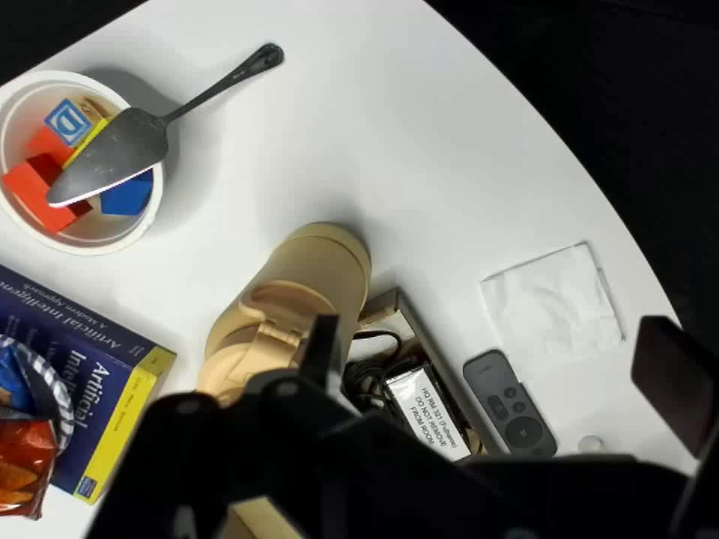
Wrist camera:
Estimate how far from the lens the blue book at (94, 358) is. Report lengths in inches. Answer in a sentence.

The camera's distance to the blue book at (94, 358) comes out to 21.5 in.

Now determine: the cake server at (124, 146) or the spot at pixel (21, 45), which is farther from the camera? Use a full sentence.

Looking at the cake server at (124, 146) and the spot at pixel (21, 45), the one further back is the spot at pixel (21, 45).

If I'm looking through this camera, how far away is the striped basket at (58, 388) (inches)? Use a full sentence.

The distance between the lens and the striped basket at (58, 388) is 20.5 in.

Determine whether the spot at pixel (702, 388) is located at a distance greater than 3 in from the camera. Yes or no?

Yes

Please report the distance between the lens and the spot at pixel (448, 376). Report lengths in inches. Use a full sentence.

The range from the camera to the spot at pixel (448, 376) is 21.0 in.

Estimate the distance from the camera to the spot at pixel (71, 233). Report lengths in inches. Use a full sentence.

In this image, the depth of the spot at pixel (71, 233) is roughly 19.8 in.

